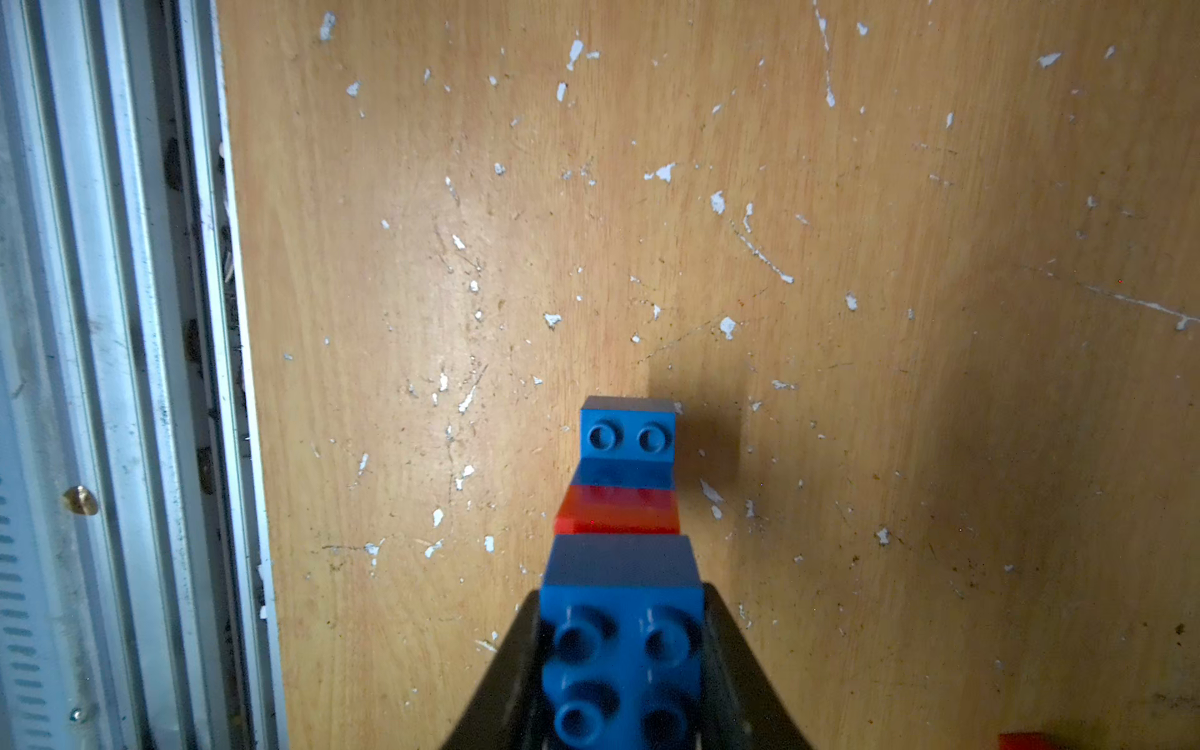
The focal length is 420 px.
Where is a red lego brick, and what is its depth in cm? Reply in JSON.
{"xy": [597, 509], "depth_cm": 10.5}
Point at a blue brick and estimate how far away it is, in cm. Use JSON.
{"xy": [622, 595], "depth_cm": 7.7}
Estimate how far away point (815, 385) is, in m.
0.18
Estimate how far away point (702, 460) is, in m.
0.19
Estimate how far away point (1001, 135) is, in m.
0.16
